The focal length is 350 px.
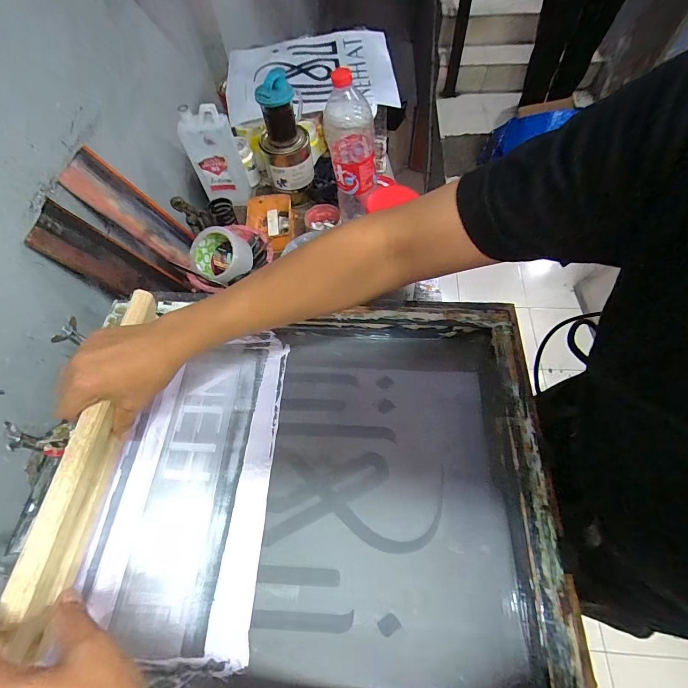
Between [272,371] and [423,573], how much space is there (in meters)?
0.298

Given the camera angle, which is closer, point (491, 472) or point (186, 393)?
point (491, 472)

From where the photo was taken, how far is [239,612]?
14.25 inches

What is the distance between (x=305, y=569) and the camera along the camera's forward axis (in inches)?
14.85

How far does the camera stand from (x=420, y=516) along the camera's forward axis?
0.398 metres

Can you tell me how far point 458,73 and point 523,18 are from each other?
44.0 cm

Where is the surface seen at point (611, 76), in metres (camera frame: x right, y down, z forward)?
(1.469, -1.467, 1.943)

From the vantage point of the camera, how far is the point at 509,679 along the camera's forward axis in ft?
1.065

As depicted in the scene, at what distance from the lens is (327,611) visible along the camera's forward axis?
0.361 metres

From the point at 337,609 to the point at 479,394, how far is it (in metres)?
0.284

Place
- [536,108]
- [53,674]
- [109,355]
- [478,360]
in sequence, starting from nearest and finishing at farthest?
[53,674], [109,355], [478,360], [536,108]

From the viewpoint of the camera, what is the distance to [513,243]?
0.883ft

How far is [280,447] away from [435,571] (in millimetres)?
217

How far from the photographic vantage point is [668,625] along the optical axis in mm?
424

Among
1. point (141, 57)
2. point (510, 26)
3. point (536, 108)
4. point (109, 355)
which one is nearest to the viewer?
point (109, 355)

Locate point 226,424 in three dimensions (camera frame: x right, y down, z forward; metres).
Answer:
(-0.152, 0.104, 0.456)

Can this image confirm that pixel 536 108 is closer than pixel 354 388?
No

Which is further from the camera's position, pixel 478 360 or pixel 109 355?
pixel 478 360

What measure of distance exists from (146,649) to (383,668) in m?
0.231

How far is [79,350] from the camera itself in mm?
335

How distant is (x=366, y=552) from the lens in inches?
15.14

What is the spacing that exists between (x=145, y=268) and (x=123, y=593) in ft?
1.649

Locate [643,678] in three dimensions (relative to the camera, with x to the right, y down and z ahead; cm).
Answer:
(92.3, 103.1, 109.0)
